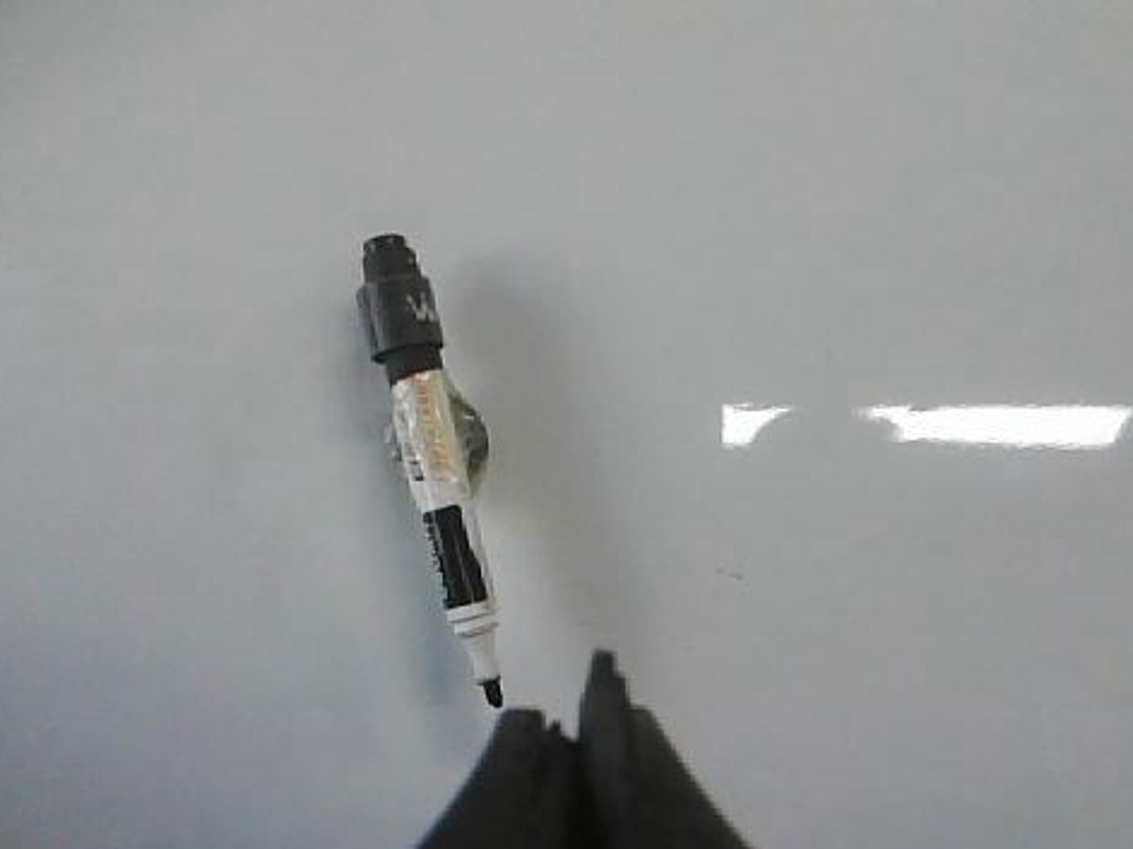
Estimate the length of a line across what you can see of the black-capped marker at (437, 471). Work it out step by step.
Actual span ≈ 1.7 cm
Endpoints: (407, 479), (465, 464)
Apparent span = √((465 - 407)² + (479 - 464)²) = 60 px
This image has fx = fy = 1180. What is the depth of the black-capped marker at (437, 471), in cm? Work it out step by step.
Depth = focal length · actual span / apparent span = 1180 · 1.7 / 60 = 33.4 cm
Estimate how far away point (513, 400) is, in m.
0.359
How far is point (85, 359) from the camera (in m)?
0.364
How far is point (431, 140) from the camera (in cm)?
36.1
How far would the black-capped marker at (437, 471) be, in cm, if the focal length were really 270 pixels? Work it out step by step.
Depth = focal length · actual span / apparent span = 270 · 1.7 / 60 = 7.7 cm
